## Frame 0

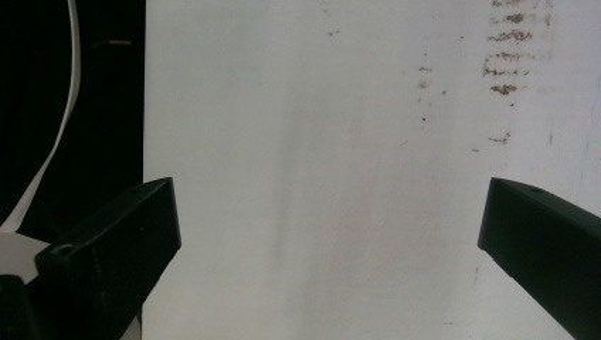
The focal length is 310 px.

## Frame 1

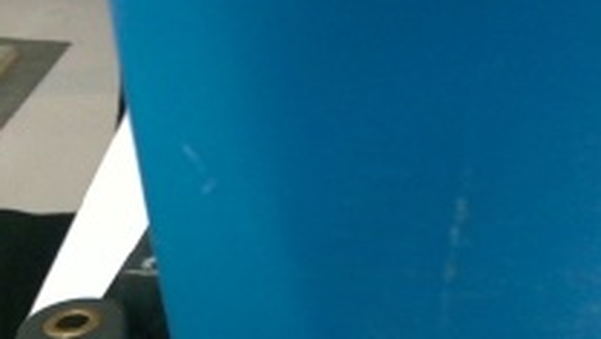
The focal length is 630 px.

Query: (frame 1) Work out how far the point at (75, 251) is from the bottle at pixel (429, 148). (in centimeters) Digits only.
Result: 22.5
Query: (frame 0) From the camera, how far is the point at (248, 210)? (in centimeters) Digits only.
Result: 21.1
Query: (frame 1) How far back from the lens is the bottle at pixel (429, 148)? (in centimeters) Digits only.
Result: 4.4
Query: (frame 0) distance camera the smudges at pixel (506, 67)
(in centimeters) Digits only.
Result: 20.0
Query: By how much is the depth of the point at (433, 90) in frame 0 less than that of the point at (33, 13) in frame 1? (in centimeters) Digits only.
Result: 168.2
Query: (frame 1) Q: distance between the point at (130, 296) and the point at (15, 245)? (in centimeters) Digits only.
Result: 33.5
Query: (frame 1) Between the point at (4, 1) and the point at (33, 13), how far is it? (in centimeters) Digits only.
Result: 13.4
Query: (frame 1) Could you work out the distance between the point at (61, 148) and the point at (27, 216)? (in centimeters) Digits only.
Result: 102.7
